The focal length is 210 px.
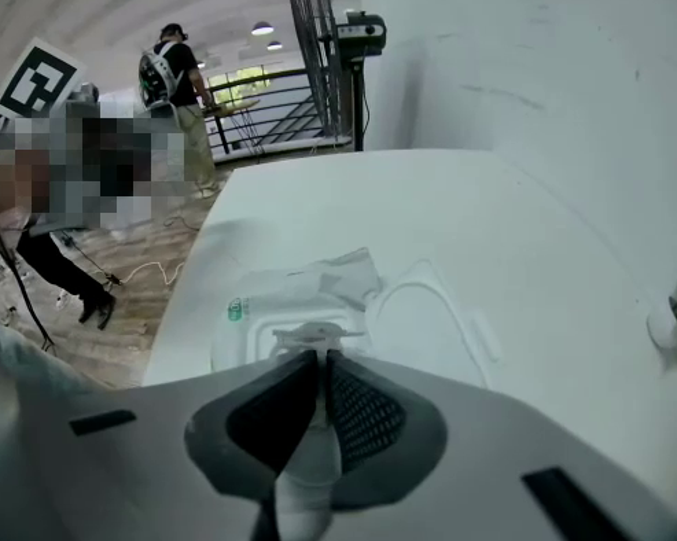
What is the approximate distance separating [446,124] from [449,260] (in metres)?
0.59

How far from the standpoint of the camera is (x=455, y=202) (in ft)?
0.82

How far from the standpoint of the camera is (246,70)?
7.228 feet

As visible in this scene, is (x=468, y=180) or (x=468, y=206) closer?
(x=468, y=206)

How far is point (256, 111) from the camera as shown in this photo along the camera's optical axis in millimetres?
2019

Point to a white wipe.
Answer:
[312,338]

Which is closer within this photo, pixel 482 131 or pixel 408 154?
pixel 408 154

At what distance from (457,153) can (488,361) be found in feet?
1.37

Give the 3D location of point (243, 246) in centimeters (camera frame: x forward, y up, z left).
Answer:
(21.0, 2.5, 10.2)

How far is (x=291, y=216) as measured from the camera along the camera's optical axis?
0.24m

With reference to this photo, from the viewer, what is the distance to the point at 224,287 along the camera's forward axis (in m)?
0.17

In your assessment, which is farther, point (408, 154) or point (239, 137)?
point (239, 137)

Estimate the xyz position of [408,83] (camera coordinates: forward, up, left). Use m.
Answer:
(0.632, 0.752, -0.299)

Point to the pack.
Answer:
(276, 305)

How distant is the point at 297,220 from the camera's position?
0.23 meters

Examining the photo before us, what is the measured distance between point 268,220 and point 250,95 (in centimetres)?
276.7

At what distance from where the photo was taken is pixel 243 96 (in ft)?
6.05

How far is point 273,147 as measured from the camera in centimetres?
228.5

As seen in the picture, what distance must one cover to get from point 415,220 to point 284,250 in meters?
0.15
